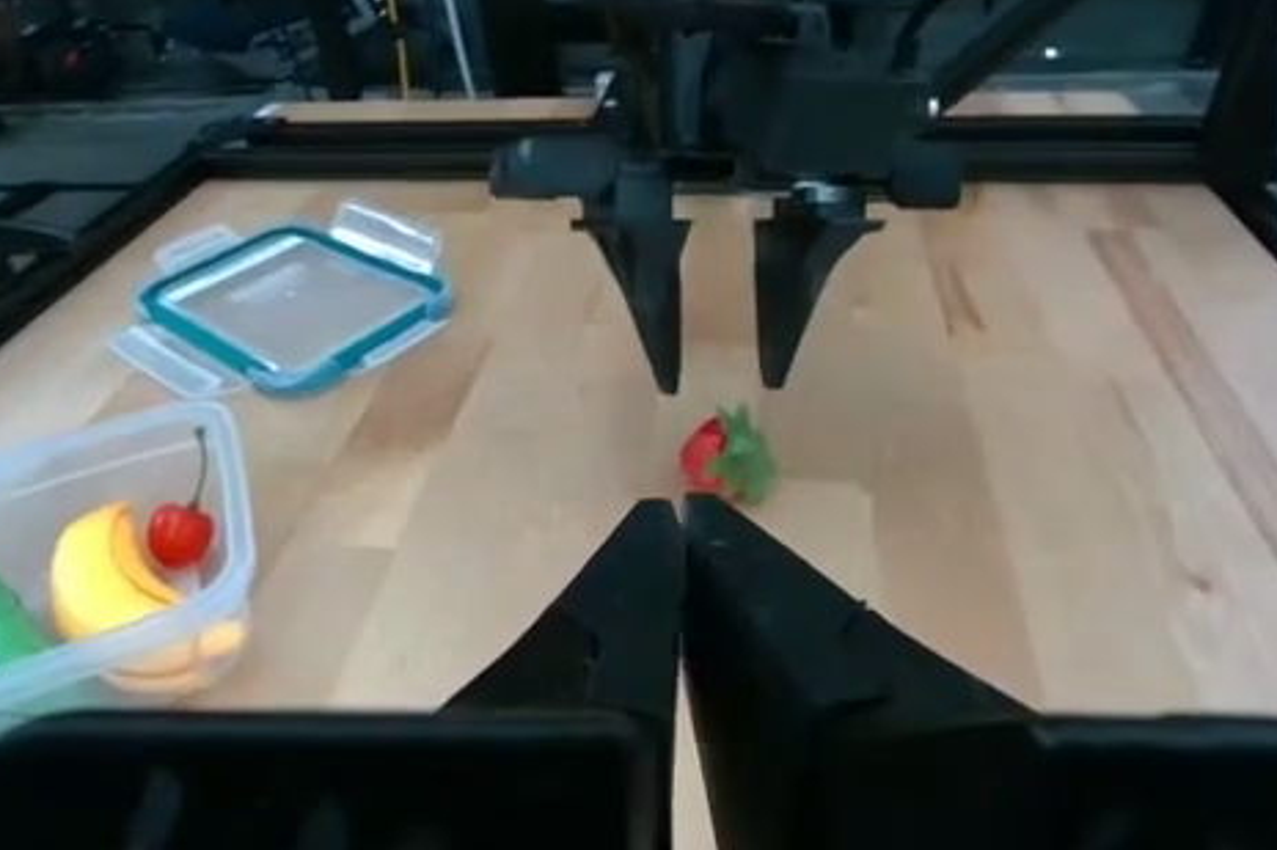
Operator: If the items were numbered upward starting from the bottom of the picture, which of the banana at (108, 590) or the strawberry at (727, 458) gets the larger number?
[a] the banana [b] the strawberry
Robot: b
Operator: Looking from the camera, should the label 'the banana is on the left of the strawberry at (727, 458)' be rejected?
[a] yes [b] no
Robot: b
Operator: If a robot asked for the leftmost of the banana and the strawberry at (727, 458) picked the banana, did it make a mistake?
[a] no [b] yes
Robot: a
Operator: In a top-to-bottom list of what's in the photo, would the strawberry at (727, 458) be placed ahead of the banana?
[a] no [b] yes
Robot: b
